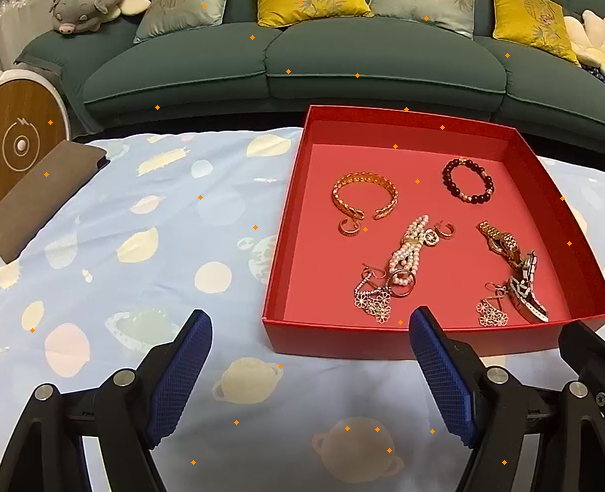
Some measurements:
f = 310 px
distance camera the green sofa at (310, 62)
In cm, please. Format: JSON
{"value_cm": 73.3}
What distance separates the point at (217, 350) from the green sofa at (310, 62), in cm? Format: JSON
{"value_cm": 78.1}
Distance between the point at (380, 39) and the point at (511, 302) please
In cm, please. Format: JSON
{"value_cm": 83.7}
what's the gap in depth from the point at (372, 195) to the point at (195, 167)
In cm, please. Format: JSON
{"value_cm": 4.3}
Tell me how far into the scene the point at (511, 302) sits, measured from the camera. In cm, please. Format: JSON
{"value_cm": 19.9}
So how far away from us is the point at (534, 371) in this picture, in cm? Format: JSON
{"value_cm": 16.2}
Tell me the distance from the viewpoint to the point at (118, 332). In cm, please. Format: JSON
{"value_cm": 20.1}
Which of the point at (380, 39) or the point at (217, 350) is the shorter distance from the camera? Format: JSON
{"value": "point at (217, 350)"}
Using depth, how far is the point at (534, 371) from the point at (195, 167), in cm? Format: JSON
{"value_cm": 37.2}
